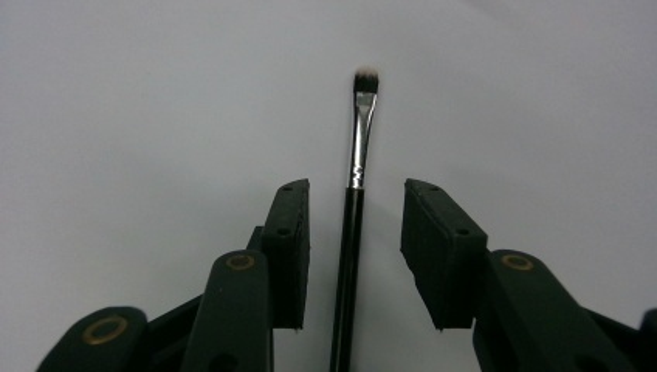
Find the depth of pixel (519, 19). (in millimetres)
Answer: 148mm.
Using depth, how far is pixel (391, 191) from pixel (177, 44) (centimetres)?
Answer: 11.0cm.
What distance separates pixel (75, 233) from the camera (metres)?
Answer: 0.131m.
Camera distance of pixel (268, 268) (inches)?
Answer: 2.9in.
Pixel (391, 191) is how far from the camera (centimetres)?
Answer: 13.6cm.
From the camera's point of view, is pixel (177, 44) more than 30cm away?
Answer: No.
